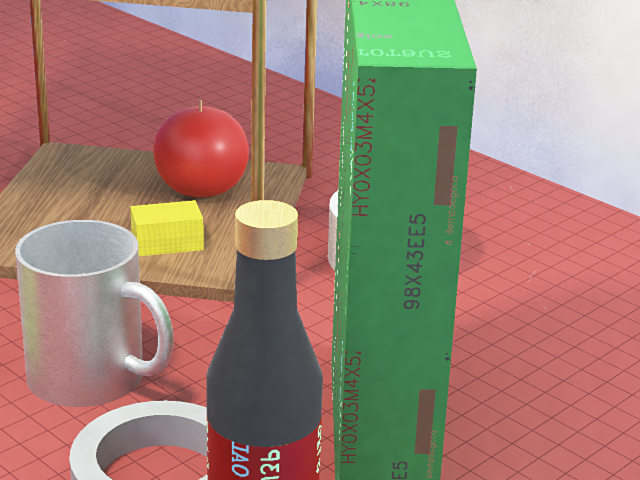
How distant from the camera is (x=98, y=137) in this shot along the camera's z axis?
1298 millimetres

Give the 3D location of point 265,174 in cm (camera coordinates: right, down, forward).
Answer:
(-4.9, -5.9, 120.9)

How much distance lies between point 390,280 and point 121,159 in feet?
1.867

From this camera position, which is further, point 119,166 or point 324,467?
point 119,166

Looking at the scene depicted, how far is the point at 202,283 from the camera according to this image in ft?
3.379

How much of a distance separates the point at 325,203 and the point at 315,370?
513 millimetres

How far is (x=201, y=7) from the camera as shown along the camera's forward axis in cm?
92.2

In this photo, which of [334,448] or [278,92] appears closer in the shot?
[334,448]

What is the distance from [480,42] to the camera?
1.348 m

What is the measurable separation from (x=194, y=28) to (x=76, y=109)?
0.353 metres

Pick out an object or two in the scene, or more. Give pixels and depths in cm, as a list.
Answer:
- bottle (264, 361): 66.1 cm
- mug (86, 313): 86.6 cm

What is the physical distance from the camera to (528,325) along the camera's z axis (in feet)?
3.314

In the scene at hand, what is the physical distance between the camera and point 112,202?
3.770 ft

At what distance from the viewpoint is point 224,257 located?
3.503ft

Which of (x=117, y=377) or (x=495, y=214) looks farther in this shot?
(x=495, y=214)

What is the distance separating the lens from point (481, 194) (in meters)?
1.210

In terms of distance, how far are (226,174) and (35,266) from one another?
0.256m

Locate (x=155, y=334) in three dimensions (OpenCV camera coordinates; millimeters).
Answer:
(-121, 69, 983)
